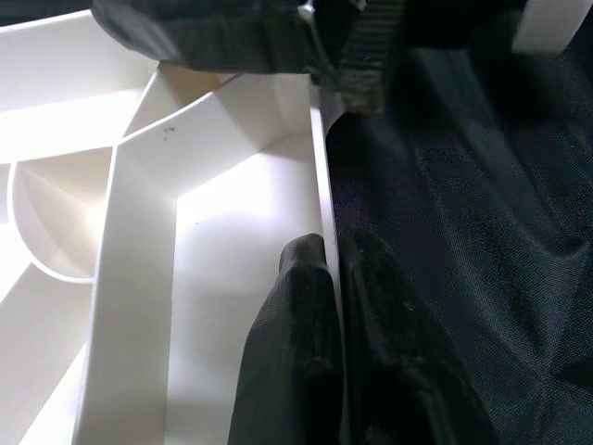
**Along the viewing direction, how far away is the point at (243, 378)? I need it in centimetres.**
6.3 cm.

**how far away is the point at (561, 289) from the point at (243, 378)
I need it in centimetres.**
10.6 cm.

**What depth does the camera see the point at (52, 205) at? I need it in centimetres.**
14.5 cm.

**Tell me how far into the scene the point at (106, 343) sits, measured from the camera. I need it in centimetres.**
10.6 cm.

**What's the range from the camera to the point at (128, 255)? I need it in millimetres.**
124 mm.

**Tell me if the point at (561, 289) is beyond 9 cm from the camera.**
Yes.

